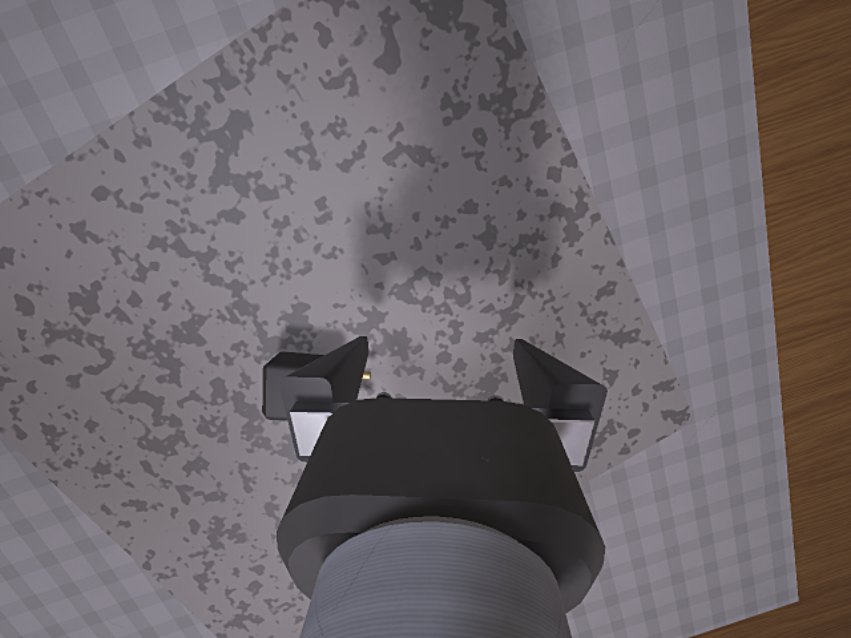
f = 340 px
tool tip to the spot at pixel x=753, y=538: 11.5 inches
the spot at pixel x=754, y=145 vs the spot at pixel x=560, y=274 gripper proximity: The spot at pixel x=560, y=274
